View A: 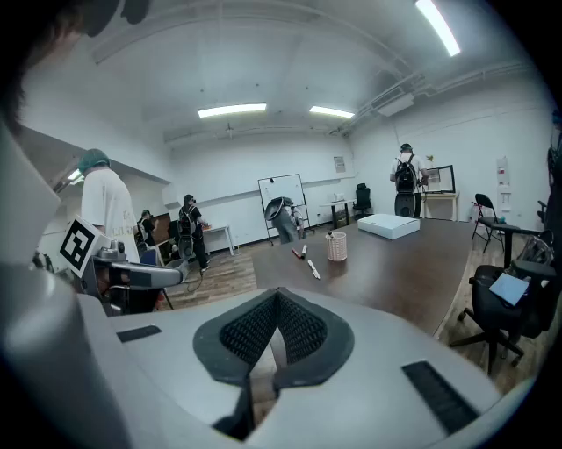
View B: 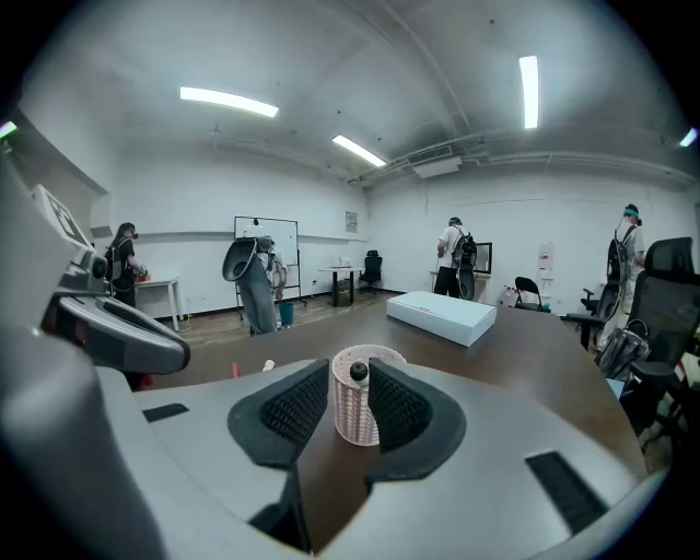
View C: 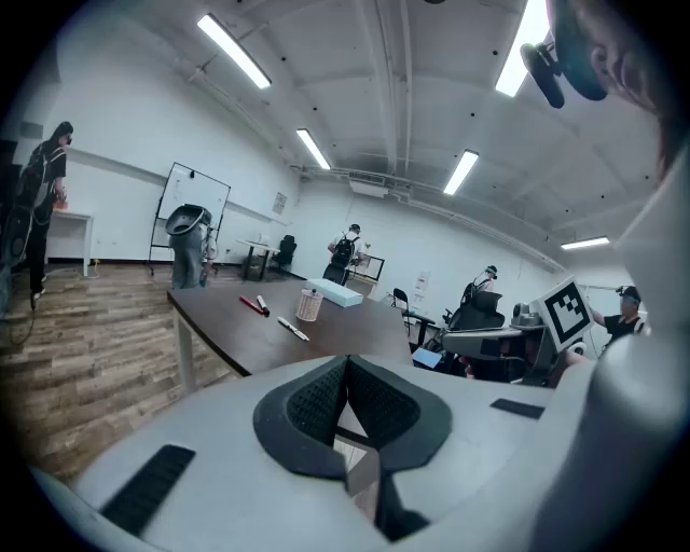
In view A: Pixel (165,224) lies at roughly 2.91 m from the camera.
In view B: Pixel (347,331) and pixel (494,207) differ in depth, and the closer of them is pixel (347,331).
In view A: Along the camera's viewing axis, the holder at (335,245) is 0.52 m out.
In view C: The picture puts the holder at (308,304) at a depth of 0.59 m.
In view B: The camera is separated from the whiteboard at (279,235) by 3.11 m.
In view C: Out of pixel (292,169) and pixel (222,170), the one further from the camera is pixel (292,169).
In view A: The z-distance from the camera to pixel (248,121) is 3.06 m.
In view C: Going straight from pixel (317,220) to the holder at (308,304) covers 4.59 m.
